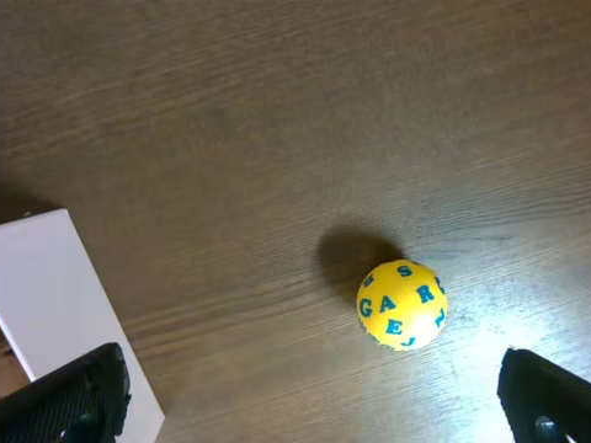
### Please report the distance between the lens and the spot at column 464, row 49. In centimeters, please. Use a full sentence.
The distance between the lens and the spot at column 464, row 49 is 29.6 centimeters.

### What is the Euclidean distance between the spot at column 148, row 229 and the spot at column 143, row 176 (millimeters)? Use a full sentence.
The actual distance between the spot at column 148, row 229 and the spot at column 143, row 176 is close to 40 millimeters.

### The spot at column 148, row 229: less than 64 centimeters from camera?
Yes

